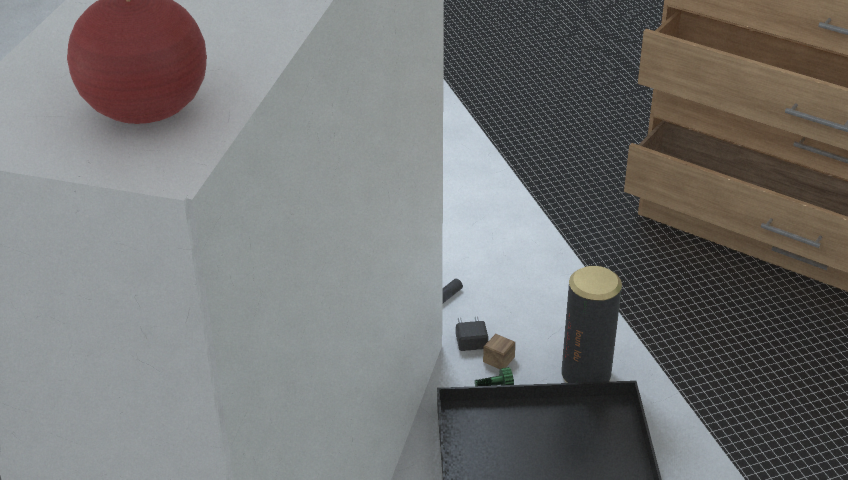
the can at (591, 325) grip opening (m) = 0.05
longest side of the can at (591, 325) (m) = 0.13
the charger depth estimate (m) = 1.37
